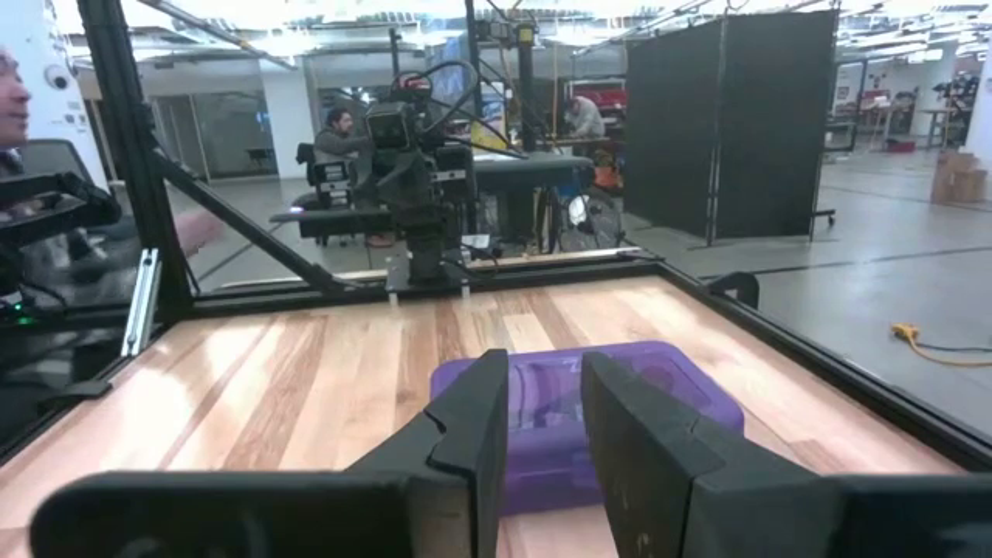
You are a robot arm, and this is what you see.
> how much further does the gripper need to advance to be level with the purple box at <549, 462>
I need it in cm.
17.2 cm
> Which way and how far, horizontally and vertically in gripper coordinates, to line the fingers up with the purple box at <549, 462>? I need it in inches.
Right: 0.8 in, down: 6.8 in
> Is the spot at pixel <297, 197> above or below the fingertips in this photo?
Above
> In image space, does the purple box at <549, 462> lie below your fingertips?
Yes
